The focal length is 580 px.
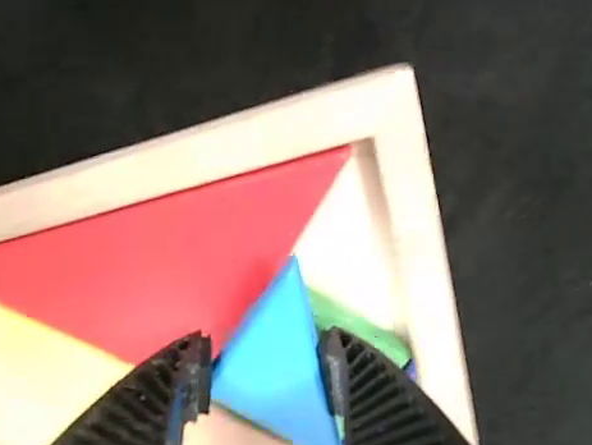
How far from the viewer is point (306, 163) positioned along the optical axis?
122mm

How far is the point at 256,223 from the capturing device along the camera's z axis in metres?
0.126

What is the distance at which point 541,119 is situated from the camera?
133mm

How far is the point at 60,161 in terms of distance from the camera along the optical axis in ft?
0.415

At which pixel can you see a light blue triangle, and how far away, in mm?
[279,377], 124 mm

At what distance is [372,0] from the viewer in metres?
0.119

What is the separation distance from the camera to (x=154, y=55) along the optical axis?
0.392 ft

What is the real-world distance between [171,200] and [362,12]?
0.179ft

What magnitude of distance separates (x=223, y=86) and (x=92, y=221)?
1.59 inches

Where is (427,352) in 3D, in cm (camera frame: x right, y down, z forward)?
(3.2, 3.2, 14.3)

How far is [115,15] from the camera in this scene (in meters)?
0.116

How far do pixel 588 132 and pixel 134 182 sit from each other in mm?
101

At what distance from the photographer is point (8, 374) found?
5.45 inches

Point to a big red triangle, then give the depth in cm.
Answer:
(146,262), 12.9 cm

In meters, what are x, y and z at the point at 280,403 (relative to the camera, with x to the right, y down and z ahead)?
(-0.003, 0.040, 0.126)

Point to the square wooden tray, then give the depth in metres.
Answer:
[184, 146], 0.118 metres

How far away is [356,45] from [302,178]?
2.9 cm
